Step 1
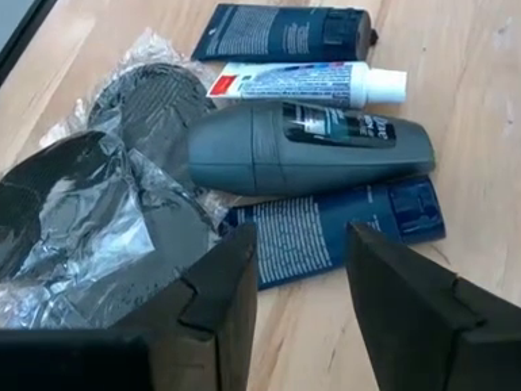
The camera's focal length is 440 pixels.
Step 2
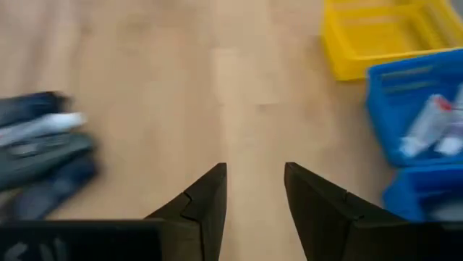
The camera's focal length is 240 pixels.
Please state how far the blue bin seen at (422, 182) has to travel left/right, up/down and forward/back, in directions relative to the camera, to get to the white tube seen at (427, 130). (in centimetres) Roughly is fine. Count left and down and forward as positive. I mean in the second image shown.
-4, -5, +5
